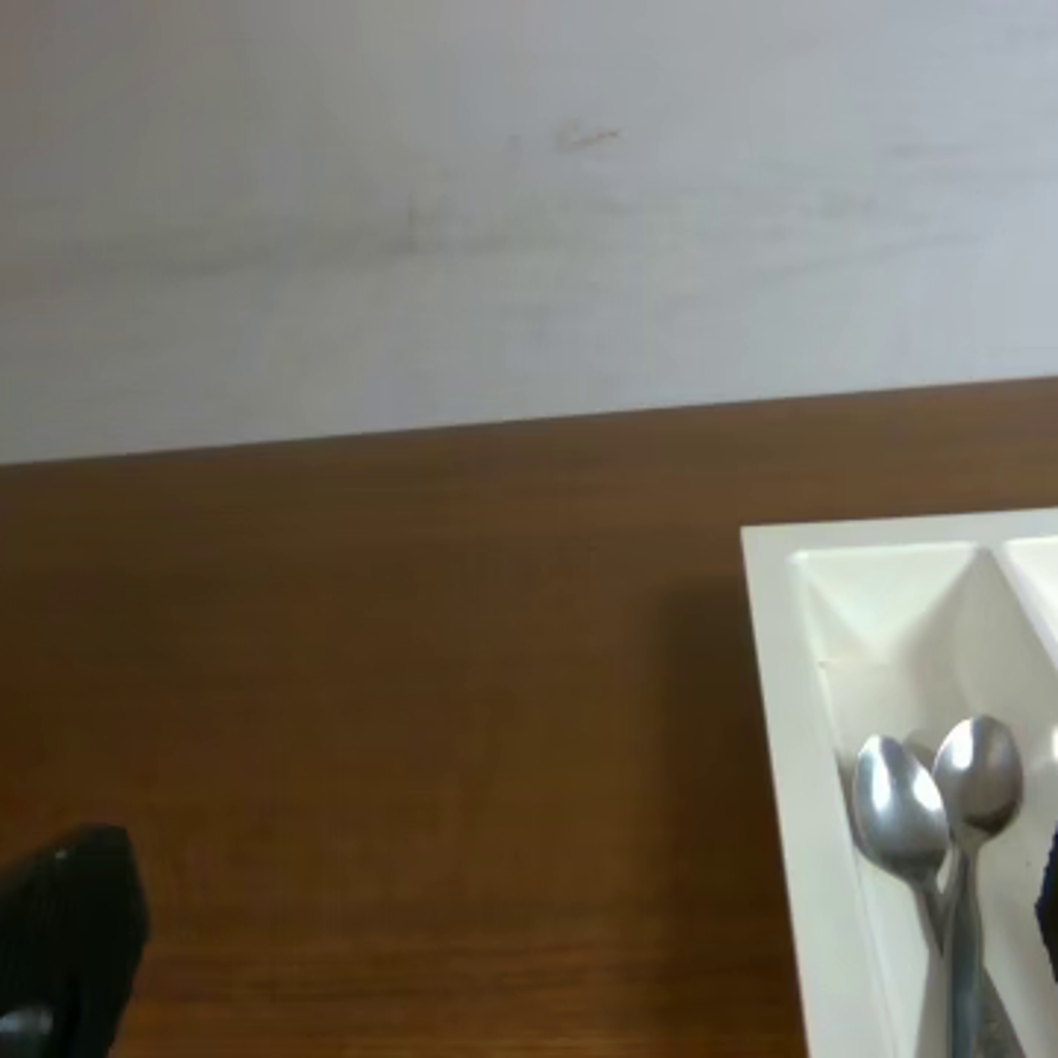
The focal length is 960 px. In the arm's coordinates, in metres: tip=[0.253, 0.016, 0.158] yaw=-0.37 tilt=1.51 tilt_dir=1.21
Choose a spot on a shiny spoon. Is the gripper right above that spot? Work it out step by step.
Shiny spoon: pixel (980, 759)
Going straight down, the gripper lands: below the picture
Offset right in the picture ≈ 0.104 m
Offset up in the picture ≈ 0.157 m
Picture right, in the arm's axes = (cos(yaw), sin(yaw)) = (cos(-0.37), sin(-0.37)) = (0.932, -0.362)
Picture up, in the arm's axes = (-sin(yaw), cos(yaw)) = (0.362, 0.932)
Move = offset right * picture right + offset up * picture up = 0.104 * (0.932, -0.362) + 0.157 * (0.362, 0.932) = (0.154, 0.109) m
Target = tip + move = (0.253, 0.016) + (0.154, 0.109) = (0.407, 0.125) m
Distance to move = sqrt(0.154^2 + 0.109^2) = 0.189 m
Lined up (within 0.02 m)? 0.189 >= 0.02, so no
